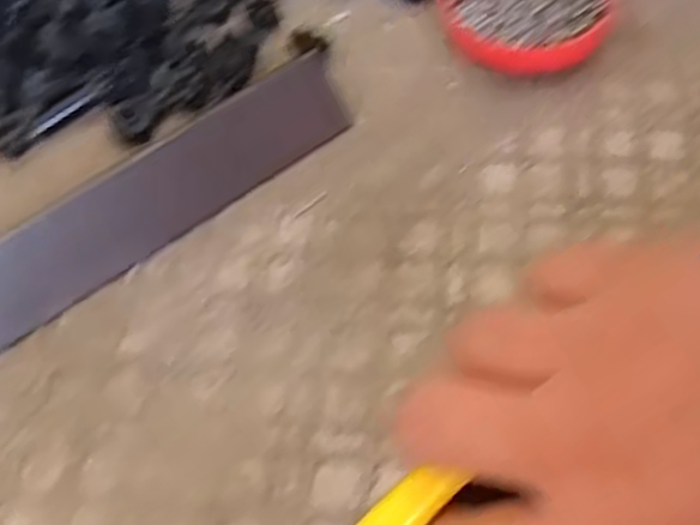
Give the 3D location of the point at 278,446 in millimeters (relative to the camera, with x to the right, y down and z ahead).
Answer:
(-24, 63, 321)

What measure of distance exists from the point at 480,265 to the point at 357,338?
0.056 meters

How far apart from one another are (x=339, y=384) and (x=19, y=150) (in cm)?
18.3

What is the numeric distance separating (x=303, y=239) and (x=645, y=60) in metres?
0.176

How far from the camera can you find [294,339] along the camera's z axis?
1.126 ft

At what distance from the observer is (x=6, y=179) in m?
0.403

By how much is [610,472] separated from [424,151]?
22.7 cm

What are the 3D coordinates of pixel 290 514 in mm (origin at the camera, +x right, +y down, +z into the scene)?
(-19, 83, 309)

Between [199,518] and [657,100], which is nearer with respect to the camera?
[199,518]

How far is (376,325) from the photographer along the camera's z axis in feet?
1.122

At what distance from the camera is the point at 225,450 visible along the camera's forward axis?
324 millimetres

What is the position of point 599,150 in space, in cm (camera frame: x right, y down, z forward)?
(10.6, -4.8, 37.7)

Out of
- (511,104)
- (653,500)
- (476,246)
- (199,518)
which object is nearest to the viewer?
(653,500)

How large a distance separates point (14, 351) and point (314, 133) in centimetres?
14.5

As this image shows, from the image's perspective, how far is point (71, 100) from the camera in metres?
0.411

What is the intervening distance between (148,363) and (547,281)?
0.598ft

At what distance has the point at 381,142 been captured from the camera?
0.393m

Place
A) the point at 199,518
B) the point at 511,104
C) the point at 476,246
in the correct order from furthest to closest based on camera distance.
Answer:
the point at 511,104 > the point at 476,246 > the point at 199,518

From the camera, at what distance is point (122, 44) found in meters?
0.415

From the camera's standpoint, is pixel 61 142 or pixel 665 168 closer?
pixel 665 168

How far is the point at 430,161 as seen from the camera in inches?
15.11

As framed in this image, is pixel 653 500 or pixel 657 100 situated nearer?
pixel 653 500

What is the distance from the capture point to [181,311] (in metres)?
0.356
